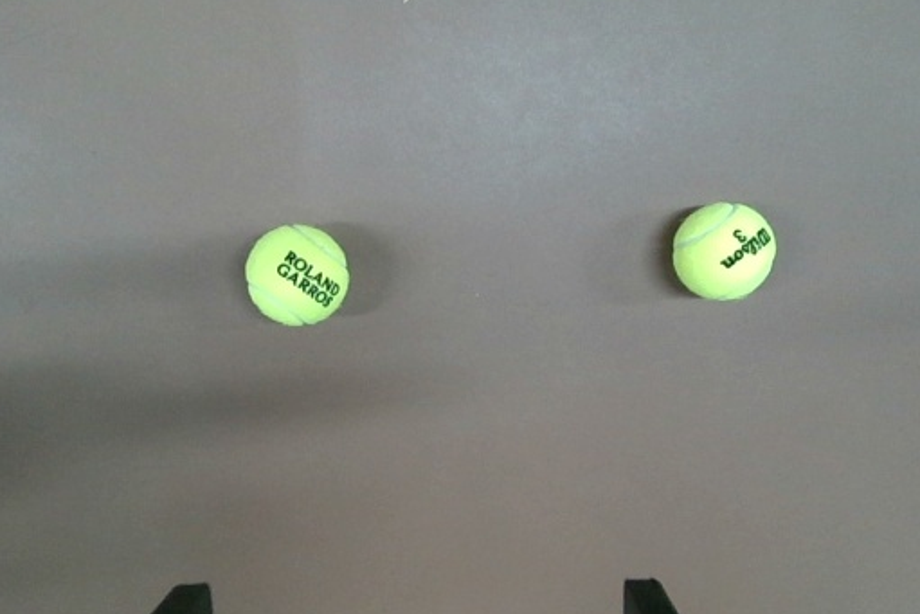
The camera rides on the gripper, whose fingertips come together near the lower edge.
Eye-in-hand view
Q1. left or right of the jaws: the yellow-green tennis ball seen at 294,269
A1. left

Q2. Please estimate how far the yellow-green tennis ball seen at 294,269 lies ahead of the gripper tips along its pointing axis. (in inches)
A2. about 11.5in

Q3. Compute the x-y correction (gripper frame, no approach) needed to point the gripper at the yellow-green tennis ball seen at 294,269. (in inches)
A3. 3.8in to the left, then 2.8in up

